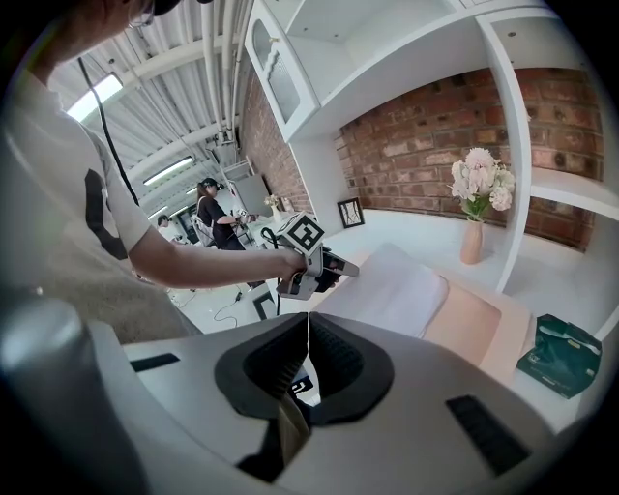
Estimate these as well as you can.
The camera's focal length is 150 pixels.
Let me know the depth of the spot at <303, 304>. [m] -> 0.421 m
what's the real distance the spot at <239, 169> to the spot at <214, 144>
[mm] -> 1055 mm
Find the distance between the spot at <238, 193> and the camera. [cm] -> 225.9 cm
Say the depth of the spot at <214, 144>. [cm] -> 270.8 cm
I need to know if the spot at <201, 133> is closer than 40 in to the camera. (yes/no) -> No
